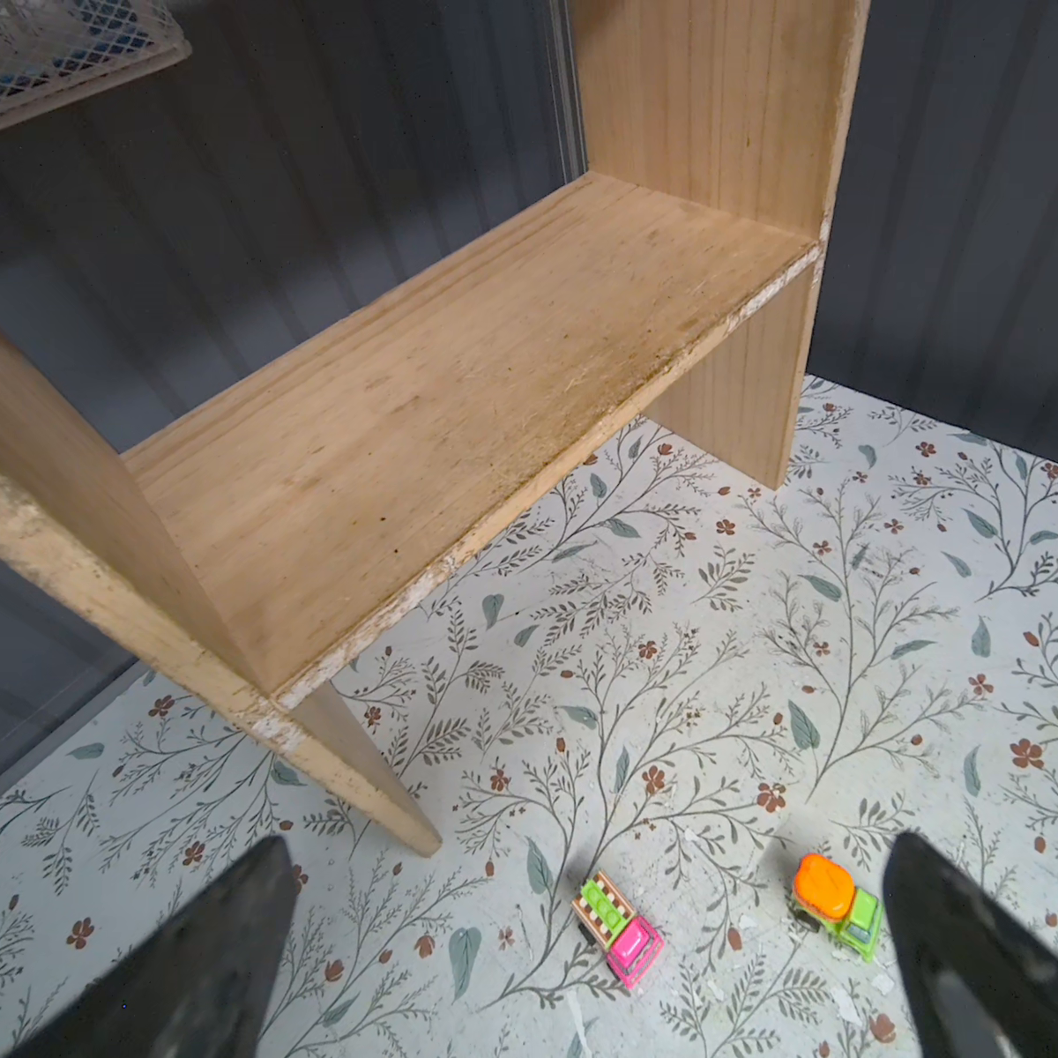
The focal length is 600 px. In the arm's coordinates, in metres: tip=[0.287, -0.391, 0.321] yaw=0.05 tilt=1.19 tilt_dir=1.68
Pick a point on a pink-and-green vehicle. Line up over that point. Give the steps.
Pink-and-green vehicle: pixel (629, 942)
Spot straight below the gripper: (664, 1020)
Error right in the image ≈ -0.014 m
Error up in the image ≈ 0.031 m
Image right, in the arm's axes = (cos(yaw), sin(yaw)) = (cos(0.05), sin(0.05)) = (0.999, 0.050)
Image up, in the arm's axes = (-sin(yaw), cos(yaw)) = (-0.050, 0.999)
Move = error right * image right + error up * image up = -0.014 * (0.999, 0.050) + 0.031 * (-0.050, 0.999) = (-0.016, 0.030) m
New position = tip + move = (0.287, -0.391) + (-0.016, 0.030) = (0.271, -0.361) m
Distance to move = sqrt((-0.016)^2 + 0.030^2) = 0.034 m
Lined up already (within 0.02 m)? 0.034 >= 0.02, so no
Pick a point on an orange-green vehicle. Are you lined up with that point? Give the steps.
Orange-green vehicle: pixel (830, 905)
Spot straight below the gripper: (664, 1020)
Error right in the image ≈ 0.093 m
Error up in the image ≈ 0.041 m
Image right, in the arm's axes = (cos(yaw), sin(yaw)) = (cos(0.05), sin(0.05)) = (0.999, 0.050)
Image up, in the arm's axes = (-sin(yaw), cos(yaw)) = (-0.050, 0.999)
Move = error right * image right + error up * image up = 0.093 * (0.999, 0.050) + 0.041 * (-0.050, 0.999) = (0.091, 0.046) m
New position = tip + move = (0.287, -0.391) + (0.091, 0.046) = (0.378, -0.345) m
Distance to move = sqrt(0.091^2 + 0.046^2) = 0.102 m
Lined up (within 0.02 m)? 0.102 >= 0.02, so no
